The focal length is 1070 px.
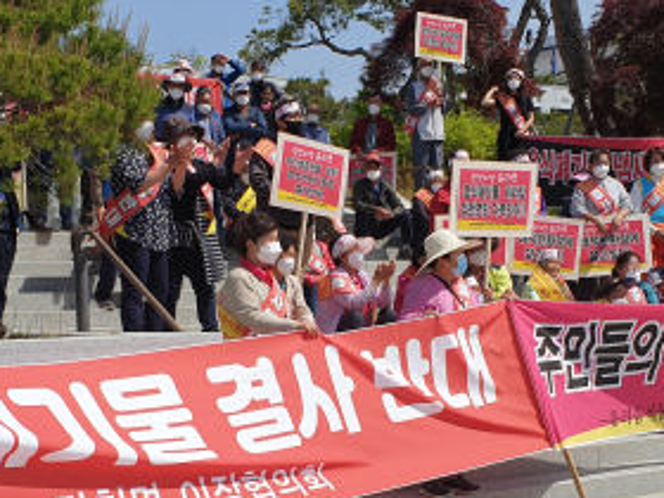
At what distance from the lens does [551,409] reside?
22.5ft

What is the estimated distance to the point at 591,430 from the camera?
7.08 meters

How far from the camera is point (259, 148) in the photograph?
436 inches

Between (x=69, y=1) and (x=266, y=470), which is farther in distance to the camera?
(x=69, y=1)

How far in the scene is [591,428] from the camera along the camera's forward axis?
278 inches

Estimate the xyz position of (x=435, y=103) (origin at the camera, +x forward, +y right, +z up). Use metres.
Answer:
(14.03, 1.33, 1.85)

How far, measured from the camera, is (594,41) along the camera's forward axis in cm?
1928

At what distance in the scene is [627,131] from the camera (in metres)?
18.7

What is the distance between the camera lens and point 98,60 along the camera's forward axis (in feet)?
23.6

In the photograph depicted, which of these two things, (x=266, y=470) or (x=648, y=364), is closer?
(x=266, y=470)

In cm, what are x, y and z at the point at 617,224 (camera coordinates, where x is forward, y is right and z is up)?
(1078, 286, 24)

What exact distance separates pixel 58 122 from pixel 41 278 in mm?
5458

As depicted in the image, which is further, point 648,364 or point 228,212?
point 228,212

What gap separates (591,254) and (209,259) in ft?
12.9

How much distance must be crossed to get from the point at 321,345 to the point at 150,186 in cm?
313

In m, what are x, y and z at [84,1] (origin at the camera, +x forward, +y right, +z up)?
(7.25, -1.62, 1.61)

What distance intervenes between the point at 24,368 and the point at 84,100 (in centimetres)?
252

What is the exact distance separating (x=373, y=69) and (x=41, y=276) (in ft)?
39.6

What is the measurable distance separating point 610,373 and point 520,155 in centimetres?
648

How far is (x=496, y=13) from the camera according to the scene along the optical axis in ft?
78.7

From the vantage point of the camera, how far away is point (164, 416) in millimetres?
5118

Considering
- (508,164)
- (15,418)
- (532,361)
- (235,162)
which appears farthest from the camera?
(235,162)

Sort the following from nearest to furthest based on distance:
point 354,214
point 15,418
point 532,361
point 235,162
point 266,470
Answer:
point 15,418, point 266,470, point 532,361, point 235,162, point 354,214
